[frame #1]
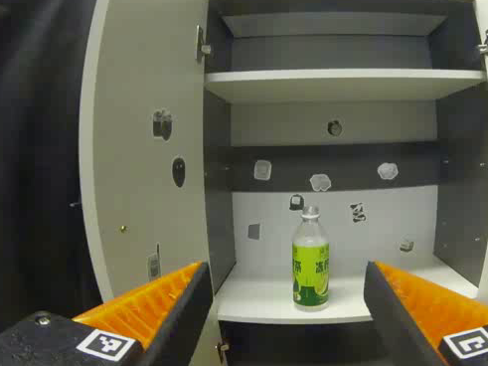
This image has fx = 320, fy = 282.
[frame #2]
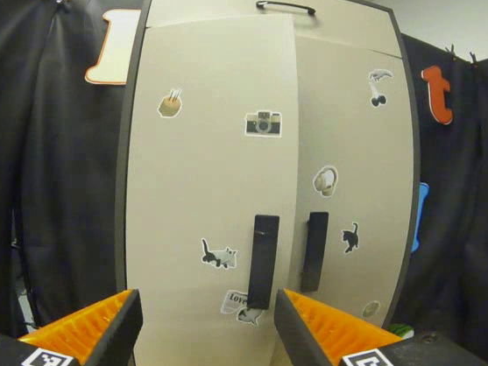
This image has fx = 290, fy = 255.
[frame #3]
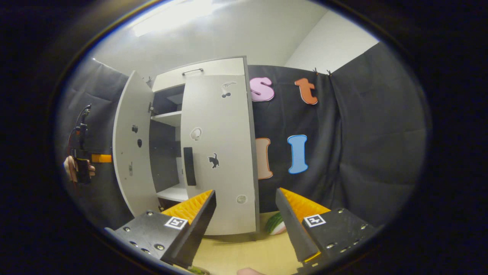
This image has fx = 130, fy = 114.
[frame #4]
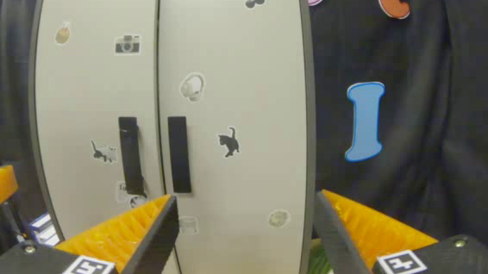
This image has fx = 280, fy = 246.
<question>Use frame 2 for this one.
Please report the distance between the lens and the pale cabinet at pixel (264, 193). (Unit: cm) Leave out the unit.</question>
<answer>38.5</answer>
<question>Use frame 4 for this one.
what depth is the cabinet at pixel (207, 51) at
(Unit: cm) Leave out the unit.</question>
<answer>43.0</answer>
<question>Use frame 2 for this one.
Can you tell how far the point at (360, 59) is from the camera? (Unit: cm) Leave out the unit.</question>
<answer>42.6</answer>
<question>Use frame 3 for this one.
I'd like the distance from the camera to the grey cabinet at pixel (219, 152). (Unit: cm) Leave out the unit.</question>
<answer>43.8</answer>
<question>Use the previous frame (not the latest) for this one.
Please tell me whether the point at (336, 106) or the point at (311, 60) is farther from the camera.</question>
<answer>point at (311, 60)</answer>
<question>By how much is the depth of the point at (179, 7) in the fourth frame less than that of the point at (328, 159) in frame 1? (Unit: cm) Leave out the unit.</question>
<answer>27.5</answer>
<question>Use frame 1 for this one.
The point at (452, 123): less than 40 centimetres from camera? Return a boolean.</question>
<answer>false</answer>
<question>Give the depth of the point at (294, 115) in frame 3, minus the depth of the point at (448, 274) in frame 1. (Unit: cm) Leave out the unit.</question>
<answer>28.0</answer>
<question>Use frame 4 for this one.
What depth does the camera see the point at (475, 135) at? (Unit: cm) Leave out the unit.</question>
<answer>82.0</answer>
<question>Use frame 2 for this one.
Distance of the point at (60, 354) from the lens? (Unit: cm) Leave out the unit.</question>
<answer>6.1</answer>
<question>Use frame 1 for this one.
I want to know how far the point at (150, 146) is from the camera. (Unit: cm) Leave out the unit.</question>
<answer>30.7</answer>
